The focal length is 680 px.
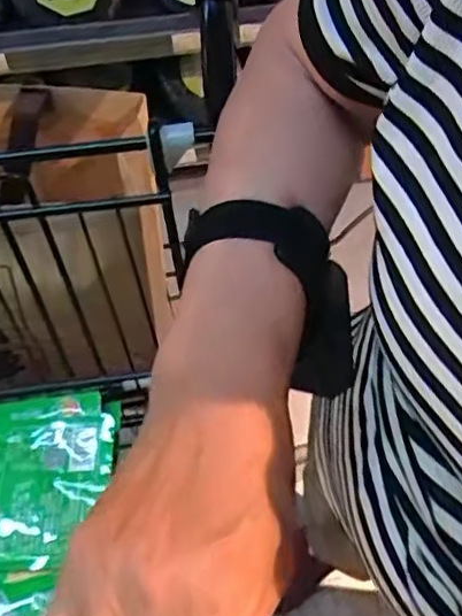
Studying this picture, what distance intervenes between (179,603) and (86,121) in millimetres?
450

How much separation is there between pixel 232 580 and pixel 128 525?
41 mm

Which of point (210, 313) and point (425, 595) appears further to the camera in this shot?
point (425, 595)

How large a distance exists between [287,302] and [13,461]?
0.349 m

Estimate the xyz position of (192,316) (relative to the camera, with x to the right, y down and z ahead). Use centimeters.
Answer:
(-1.5, 0.3, 28.5)

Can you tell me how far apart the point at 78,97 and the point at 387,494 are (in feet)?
1.283

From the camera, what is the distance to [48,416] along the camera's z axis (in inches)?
23.23

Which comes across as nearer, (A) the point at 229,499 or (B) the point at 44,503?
(A) the point at 229,499

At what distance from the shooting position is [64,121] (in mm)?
584

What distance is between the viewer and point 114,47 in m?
1.230

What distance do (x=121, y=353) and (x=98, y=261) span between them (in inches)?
4.24

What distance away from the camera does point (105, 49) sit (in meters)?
1.241

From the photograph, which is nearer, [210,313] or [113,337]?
[210,313]

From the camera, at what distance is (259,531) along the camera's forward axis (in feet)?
0.775

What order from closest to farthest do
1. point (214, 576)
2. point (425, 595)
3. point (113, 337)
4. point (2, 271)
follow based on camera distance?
point (214, 576) < point (425, 595) < point (2, 271) < point (113, 337)

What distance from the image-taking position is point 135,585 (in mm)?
233

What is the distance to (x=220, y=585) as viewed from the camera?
0.226 meters

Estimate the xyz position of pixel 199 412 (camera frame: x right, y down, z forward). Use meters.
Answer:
(-0.011, 0.037, 0.262)

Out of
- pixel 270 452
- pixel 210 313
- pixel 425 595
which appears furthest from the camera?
pixel 425 595

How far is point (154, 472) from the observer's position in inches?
10.01

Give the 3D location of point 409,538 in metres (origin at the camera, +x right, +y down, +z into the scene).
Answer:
(0.096, 0.120, 0.377)

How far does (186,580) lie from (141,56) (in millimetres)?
1205

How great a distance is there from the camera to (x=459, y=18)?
0.716 ft
